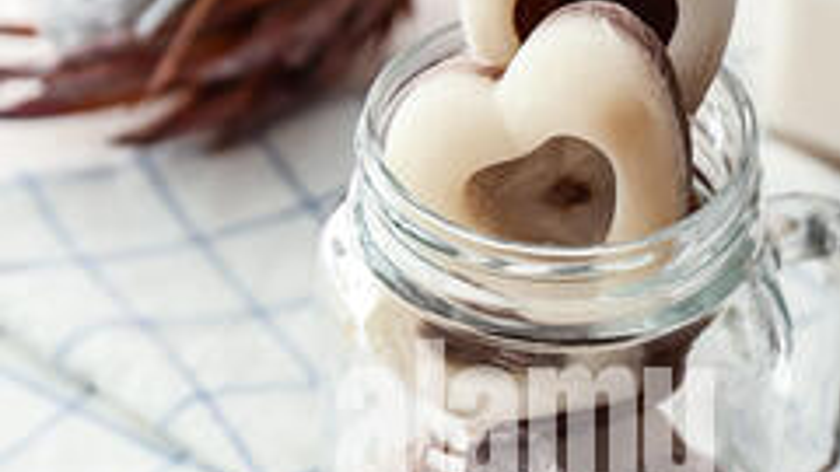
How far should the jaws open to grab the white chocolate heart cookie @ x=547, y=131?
About 2.0 in

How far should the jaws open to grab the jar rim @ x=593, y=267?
About 2.8 in

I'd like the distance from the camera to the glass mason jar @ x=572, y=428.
About 22.8 in

